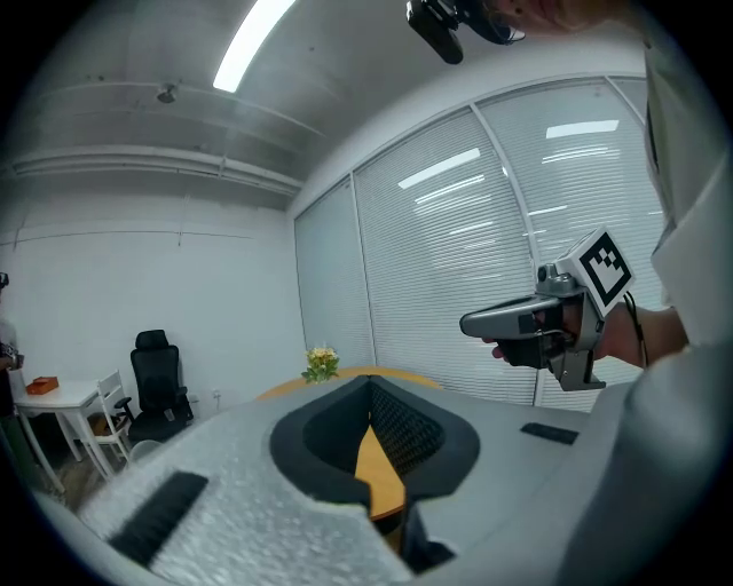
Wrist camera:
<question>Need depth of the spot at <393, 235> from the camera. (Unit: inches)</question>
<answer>47.6</answer>
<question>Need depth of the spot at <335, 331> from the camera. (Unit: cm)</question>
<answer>168.4</answer>
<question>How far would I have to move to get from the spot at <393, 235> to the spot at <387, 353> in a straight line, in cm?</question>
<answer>88.7</answer>
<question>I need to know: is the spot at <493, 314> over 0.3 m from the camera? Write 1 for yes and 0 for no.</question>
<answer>0</answer>
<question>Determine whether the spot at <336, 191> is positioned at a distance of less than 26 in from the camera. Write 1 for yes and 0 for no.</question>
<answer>0</answer>
